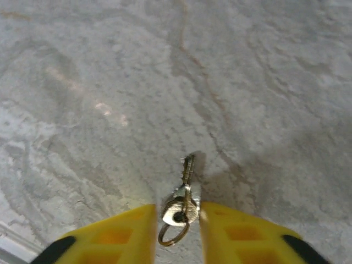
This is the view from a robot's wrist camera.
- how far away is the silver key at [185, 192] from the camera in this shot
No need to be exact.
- about 9cm
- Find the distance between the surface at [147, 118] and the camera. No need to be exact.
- about 8cm
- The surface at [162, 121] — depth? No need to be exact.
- about 8cm
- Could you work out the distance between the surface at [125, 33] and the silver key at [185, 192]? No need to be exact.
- about 6cm
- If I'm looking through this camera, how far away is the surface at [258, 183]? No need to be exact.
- about 9cm
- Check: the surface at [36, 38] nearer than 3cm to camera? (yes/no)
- no
